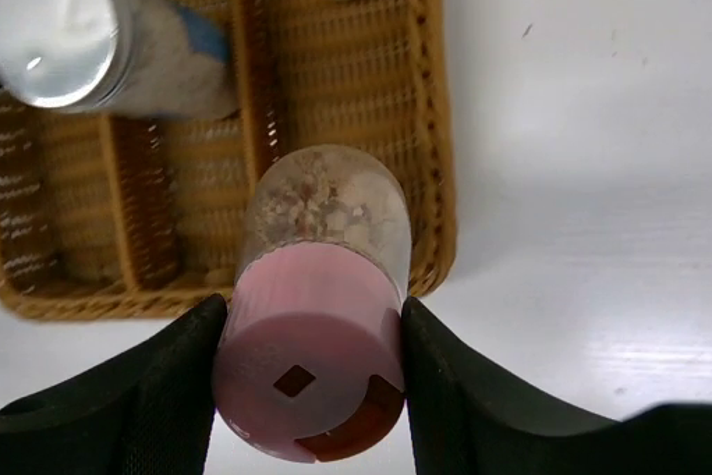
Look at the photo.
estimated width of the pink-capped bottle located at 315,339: 4.0 cm
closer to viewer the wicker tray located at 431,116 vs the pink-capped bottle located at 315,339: the pink-capped bottle
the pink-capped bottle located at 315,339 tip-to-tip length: 8.9 cm
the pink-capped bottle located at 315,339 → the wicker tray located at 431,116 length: 18.9 cm
